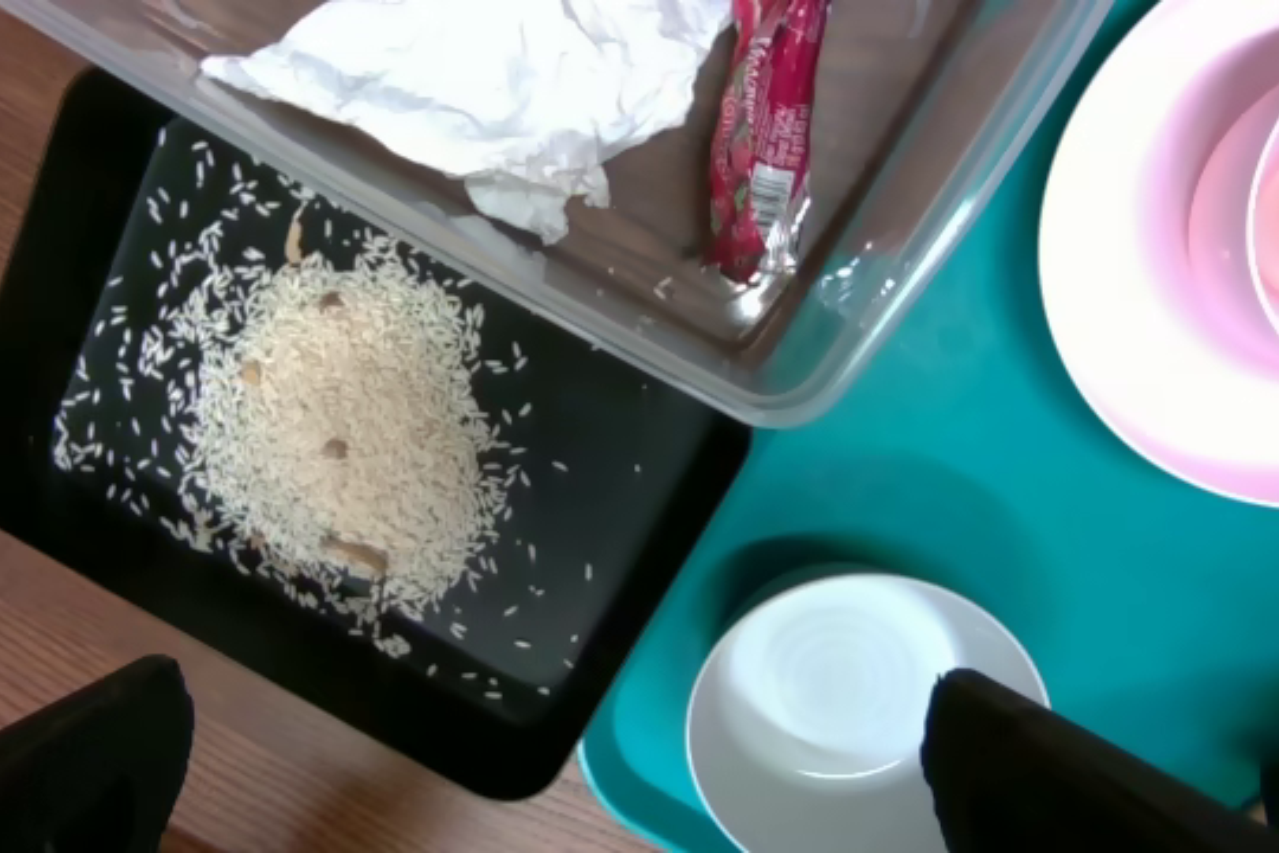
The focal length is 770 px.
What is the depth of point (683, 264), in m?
0.289
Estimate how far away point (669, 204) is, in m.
0.287
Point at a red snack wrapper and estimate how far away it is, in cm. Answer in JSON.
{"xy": [761, 143], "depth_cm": 24.1}
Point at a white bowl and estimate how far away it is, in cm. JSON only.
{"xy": [825, 666], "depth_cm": 30.4}
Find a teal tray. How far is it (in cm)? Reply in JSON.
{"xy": [962, 482], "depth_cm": 29.1}
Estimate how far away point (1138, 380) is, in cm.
26.5
